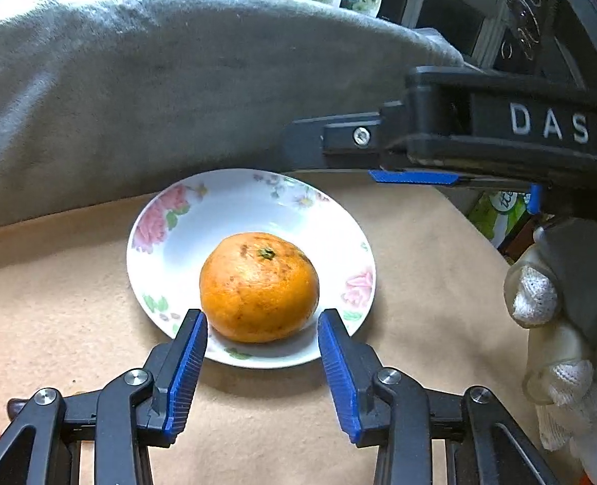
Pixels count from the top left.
> Which is at a greater distance from the camera, pixel (x=353, y=246) or pixel (x=463, y=194)?
Pixel (x=463, y=194).
> I want to know how far pixel (x=209, y=273) is from the camera. Round it.
0.17m.
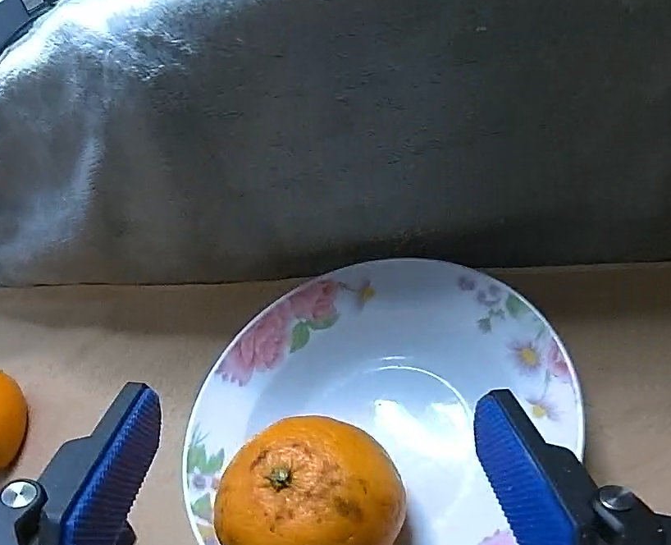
> Which is at a greater distance from the camera, pixel (x=62, y=191) or pixel (x=206, y=144)?
Pixel (x=62, y=191).
> I want to know how far pixel (x=600, y=408) is from the camera. Round it.
0.20m.
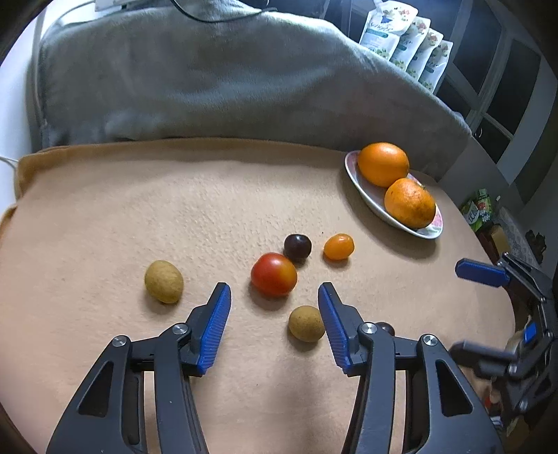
> Which is at a greater distance from the camera, pixel (x=338, y=150) or pixel (x=366, y=67)?
Pixel (x=338, y=150).
> I want to know how far pixel (x=333, y=407) is from the camera. Round it.
0.11m.
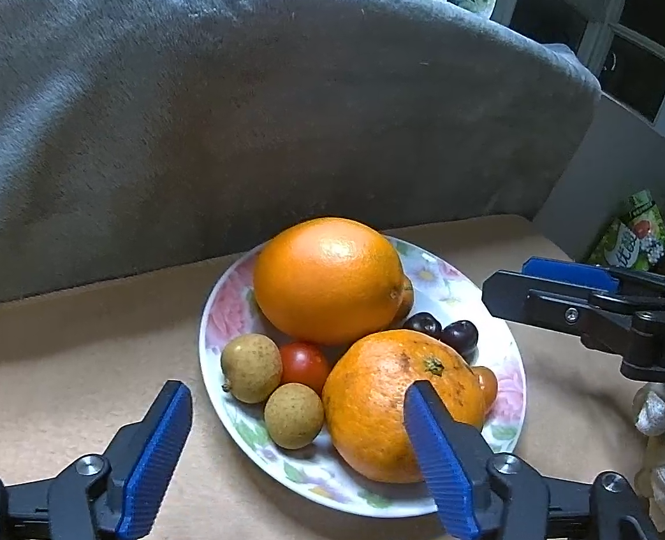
> Which is at a greater distance from the camera, pixel (x=185, y=454) or pixel (x=609, y=477)?
Pixel (x=185, y=454).
> I want to know how far pixel (x=73, y=214) is from the camera. Round it.
0.15m.
